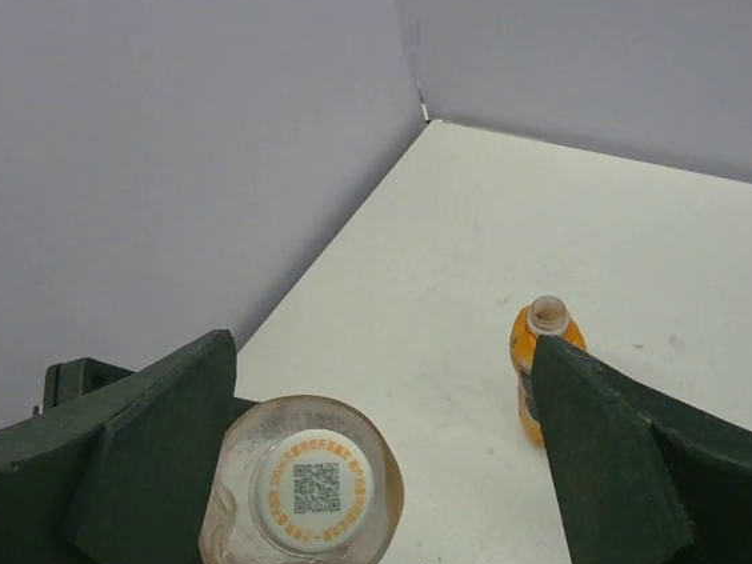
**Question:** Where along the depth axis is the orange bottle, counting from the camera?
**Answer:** 44.4 cm

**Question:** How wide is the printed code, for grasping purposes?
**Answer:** 1.1 cm

